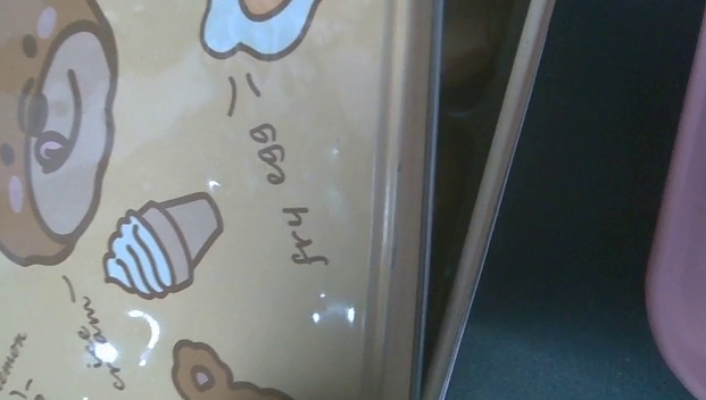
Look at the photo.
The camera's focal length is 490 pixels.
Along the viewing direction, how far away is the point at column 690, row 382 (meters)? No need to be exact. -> 0.12m
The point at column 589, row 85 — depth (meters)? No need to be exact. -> 0.13m
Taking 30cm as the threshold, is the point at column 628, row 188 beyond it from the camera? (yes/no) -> no
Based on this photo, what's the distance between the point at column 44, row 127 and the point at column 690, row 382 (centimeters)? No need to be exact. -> 16cm
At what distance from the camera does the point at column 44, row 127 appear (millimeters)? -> 113mm
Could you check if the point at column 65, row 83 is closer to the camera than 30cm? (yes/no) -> yes
